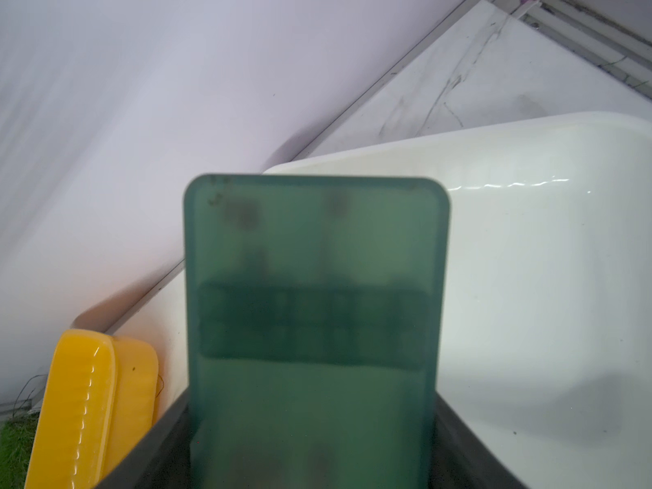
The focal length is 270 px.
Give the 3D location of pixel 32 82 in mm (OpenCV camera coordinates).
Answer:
(-249, -128, 209)

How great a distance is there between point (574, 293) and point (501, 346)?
0.221ft

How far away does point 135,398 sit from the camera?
366 millimetres

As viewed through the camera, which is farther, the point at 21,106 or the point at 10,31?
the point at 21,106

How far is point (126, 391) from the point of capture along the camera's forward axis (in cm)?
35.5

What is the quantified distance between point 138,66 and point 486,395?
0.421 meters

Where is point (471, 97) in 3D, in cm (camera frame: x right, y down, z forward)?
(15.8, -15.1, 31.3)

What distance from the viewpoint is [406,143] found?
278 millimetres

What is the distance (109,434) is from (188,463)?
39.0 cm

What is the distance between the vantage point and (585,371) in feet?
0.757

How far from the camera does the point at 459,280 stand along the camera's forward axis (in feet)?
0.899

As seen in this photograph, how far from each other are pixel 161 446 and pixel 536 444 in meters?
0.288

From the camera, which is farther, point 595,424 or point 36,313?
point 36,313

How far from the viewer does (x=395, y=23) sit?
0.344 m

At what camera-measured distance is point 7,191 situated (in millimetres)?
259

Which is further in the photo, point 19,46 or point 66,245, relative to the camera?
point 66,245

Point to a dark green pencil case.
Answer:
(315,317)

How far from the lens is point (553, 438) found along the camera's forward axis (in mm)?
234
